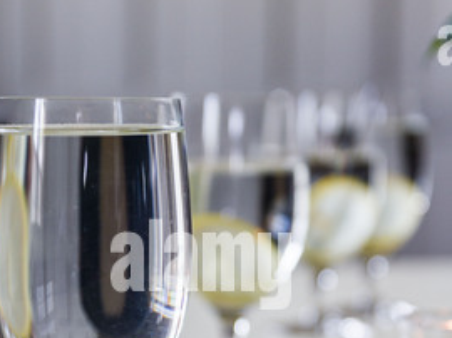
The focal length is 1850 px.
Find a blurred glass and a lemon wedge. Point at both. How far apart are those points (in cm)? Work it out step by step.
Blurred glass: at (339, 198), depth ≈ 112.9 cm
Lemon wedge: at (12, 253), depth ≈ 62.7 cm
Gap across the image ≈ 15.4 cm
Depth gap = 112.9 - 62.7 = 50.2 cm
Total distance = sqrt(gap across the image^2 + depth gap^2) = sqrt(15.4^2 + 50.2^2) = 52.5 cm
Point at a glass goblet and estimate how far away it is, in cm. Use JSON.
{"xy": [79, 300], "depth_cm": 62.6}
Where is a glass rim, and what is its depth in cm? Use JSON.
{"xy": [79, 111], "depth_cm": 63.0}
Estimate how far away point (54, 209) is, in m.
0.623
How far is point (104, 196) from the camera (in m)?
0.623
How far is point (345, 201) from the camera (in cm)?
113.5
